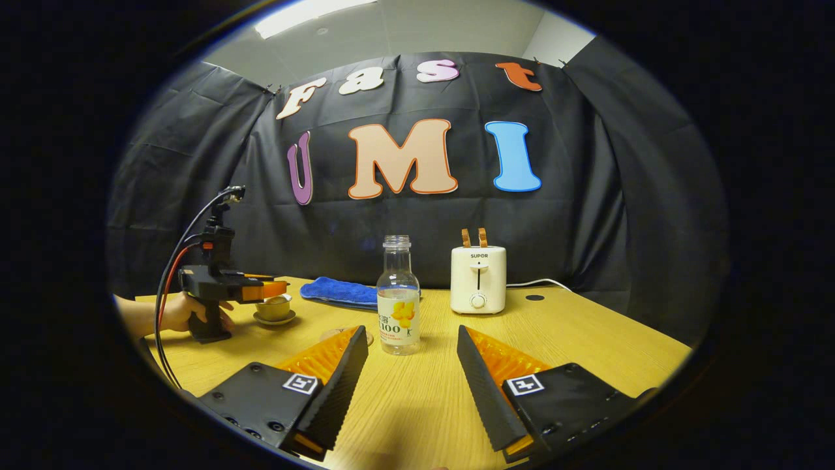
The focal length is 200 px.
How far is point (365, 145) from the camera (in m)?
0.577
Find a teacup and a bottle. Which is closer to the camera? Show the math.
Teacup: at (274, 308), depth ~ 29.6 cm
Bottle: at (398, 297), depth ~ 25.5 cm
Comparison: 25.5 < 29.6
Closer: bottle
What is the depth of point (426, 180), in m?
0.576
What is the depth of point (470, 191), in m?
0.561
